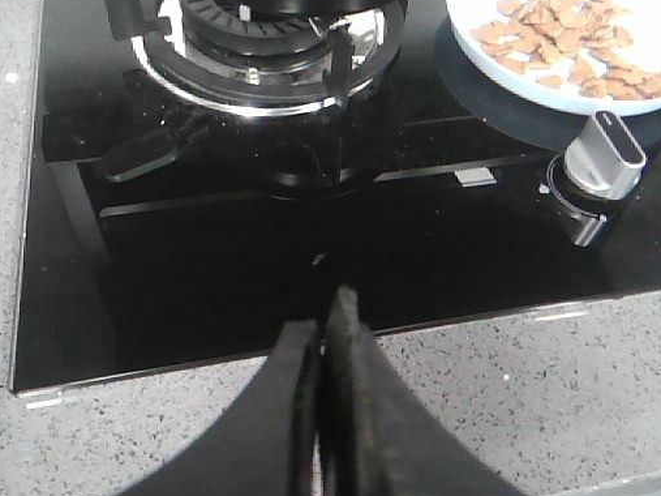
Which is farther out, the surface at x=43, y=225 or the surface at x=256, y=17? It would be the surface at x=256, y=17.
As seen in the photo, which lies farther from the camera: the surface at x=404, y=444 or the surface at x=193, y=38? The surface at x=193, y=38 is the more distant one.
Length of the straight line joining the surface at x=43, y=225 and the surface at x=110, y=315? Approximately 6.8 cm.
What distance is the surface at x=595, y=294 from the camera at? Close to 32.9 cm.
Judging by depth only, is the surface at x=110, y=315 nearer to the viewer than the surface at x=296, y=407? no
